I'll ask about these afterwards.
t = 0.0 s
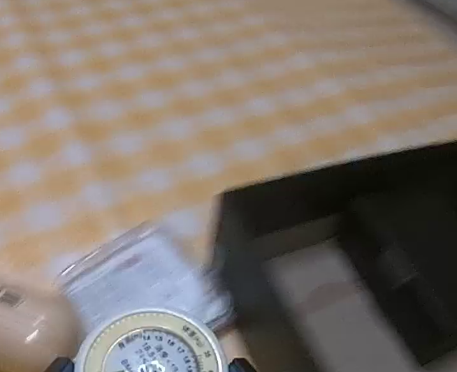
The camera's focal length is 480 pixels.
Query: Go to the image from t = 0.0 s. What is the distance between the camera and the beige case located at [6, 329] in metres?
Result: around 0.190 m
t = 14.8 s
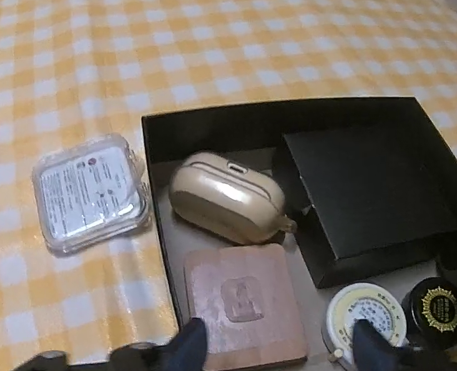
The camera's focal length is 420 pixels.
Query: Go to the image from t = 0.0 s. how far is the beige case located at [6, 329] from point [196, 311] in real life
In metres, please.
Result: around 0.097 m
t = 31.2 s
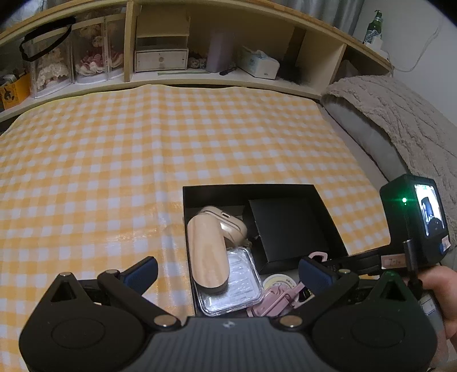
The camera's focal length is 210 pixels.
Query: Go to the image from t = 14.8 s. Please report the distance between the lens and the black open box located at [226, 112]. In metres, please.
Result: around 0.261 m
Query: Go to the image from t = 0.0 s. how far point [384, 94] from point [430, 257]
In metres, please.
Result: around 0.234 m
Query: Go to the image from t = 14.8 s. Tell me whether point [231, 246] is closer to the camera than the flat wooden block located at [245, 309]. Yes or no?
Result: no
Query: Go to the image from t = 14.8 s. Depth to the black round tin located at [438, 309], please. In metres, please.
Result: around 0.234 m
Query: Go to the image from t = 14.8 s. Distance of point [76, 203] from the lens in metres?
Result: around 0.267 m
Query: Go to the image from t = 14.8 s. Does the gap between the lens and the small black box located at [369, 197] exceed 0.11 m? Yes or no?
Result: yes
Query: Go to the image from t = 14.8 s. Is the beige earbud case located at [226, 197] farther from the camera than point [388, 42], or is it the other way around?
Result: point [388, 42]
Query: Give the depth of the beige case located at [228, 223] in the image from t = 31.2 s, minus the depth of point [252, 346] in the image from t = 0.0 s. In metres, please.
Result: 0.046 m
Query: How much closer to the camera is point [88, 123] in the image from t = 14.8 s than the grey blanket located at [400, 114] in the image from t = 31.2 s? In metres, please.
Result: 0.116 m
